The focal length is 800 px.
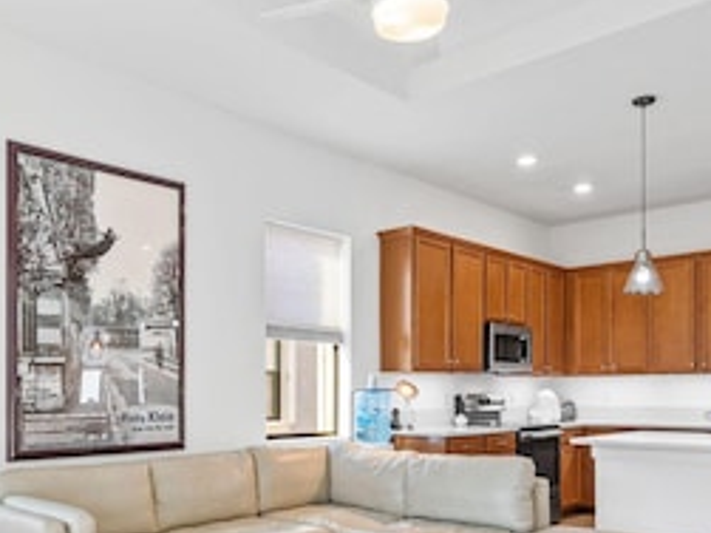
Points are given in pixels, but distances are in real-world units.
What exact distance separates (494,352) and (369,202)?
5.71ft

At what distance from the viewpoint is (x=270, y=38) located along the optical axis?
4.02 metres

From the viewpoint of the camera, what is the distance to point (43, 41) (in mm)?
4002

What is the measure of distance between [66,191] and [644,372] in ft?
18.7

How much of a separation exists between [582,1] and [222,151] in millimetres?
2155

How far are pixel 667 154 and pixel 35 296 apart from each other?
458cm

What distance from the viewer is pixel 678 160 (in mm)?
6341

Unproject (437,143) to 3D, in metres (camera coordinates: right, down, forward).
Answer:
(0.54, -0.82, 5.76)

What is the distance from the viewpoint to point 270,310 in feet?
17.3

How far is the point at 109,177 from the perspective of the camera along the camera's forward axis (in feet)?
14.0

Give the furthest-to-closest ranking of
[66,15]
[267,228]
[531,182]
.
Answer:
1. [531,182]
2. [267,228]
3. [66,15]

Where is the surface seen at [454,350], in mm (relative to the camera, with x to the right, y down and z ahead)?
(753, 686, 6355)

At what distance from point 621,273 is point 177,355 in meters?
4.94

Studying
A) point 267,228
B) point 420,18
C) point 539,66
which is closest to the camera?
point 420,18

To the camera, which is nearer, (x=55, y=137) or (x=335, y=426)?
(x=55, y=137)

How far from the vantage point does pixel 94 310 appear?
4.11 m

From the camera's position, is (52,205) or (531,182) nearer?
(52,205)

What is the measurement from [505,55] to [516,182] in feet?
8.13

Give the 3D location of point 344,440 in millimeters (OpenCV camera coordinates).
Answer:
(-97, 1230, 5474)

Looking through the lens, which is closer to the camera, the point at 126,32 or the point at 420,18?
the point at 420,18

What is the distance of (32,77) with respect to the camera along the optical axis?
13.0 ft

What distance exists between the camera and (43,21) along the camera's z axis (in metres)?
3.79

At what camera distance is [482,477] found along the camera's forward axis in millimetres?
4206
